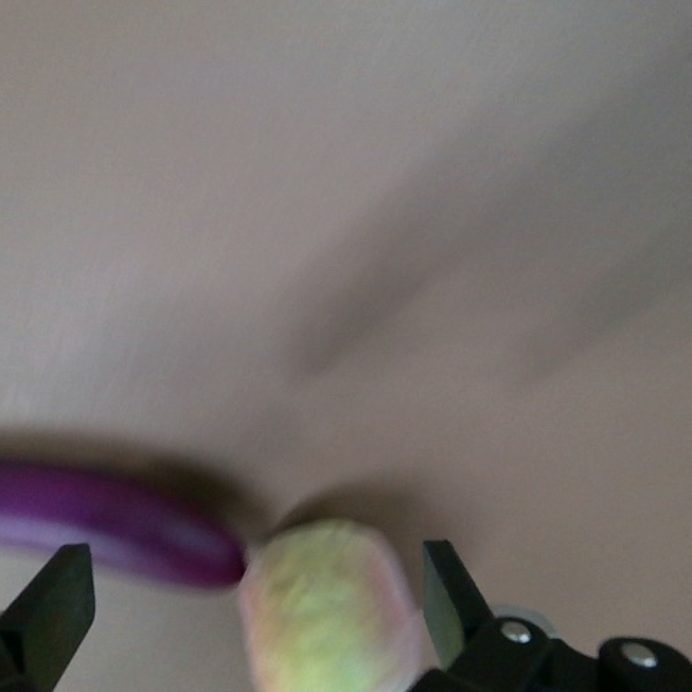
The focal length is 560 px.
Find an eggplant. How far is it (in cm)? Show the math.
Location: (30, 505)
Endpoints: (33, 548), (46, 466)
Apparent size = √((46 - 33)² + (548 - 466)²) = 83 px
Physical size ≈ 3.6 cm
Depth = focal length · physical size / apparent size = 560 · 3.6 / 83 = 24.3 cm
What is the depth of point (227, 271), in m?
0.22
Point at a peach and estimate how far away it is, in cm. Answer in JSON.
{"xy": [326, 607], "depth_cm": 20.0}
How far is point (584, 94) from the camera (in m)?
0.20
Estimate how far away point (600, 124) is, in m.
0.20
